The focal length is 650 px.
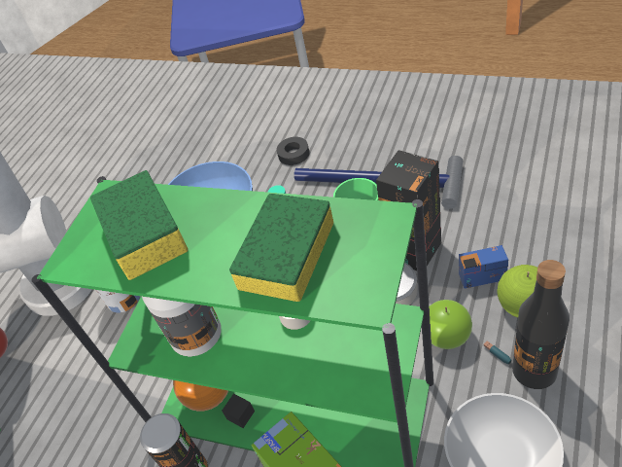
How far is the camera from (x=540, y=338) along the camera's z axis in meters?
0.81

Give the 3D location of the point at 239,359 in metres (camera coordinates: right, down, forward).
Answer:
(-0.088, 0.155, 0.795)

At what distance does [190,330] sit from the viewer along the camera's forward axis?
30.36 inches

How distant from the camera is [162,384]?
1013mm

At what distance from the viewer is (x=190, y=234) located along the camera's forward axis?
0.69 m

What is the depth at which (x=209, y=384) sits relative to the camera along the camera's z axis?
0.78 metres

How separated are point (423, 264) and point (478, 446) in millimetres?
298

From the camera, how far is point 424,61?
2.53 metres

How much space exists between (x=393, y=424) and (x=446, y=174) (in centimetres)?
48.1

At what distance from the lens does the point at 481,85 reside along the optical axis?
4.482 feet

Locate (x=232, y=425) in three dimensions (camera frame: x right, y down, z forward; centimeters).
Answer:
(-11.4, 28.1, 94.1)

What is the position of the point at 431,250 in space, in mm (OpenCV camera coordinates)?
(200, 28, 1075)

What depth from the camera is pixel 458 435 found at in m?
0.87

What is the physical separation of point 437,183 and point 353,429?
1.265ft

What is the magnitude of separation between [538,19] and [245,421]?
2.22 m

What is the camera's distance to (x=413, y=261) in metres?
1.06

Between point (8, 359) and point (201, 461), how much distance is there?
1.451 ft

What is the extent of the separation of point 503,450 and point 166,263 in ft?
1.68
